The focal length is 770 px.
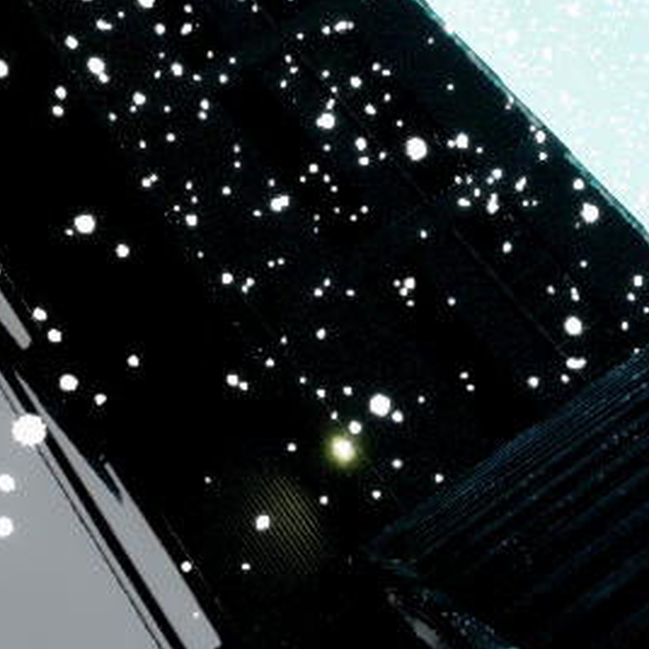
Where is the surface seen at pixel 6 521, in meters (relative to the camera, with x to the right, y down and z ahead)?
(-2.82, 1.79, 6.98)

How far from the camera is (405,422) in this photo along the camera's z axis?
65.8 ft

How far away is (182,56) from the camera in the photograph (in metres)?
26.9

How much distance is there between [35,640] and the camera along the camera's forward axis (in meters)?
7.52

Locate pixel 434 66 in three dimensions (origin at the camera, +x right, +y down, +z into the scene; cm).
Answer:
(349, -750, 2558)

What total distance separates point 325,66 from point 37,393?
15.5 m

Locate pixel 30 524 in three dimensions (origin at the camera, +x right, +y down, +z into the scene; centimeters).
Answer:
(-378, 263, 1010)

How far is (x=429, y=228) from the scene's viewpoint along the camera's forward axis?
22.6 meters

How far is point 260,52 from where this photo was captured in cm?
2636

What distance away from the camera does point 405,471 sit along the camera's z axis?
1940cm

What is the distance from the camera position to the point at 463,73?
25325mm

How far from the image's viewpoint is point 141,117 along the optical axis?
1011 inches

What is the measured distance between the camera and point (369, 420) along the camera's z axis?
20.2 m
